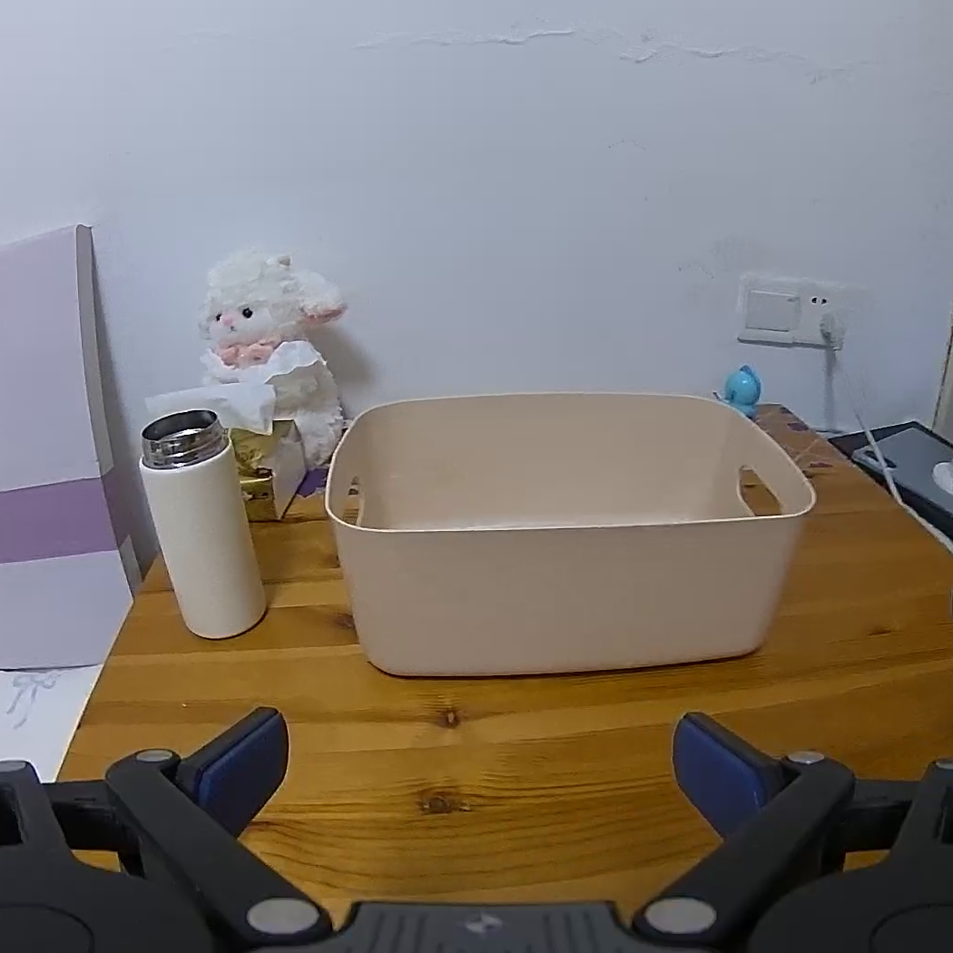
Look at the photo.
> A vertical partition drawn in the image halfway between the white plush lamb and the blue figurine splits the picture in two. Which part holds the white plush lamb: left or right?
Left
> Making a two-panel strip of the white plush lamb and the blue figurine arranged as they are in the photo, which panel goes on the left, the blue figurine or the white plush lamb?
The white plush lamb
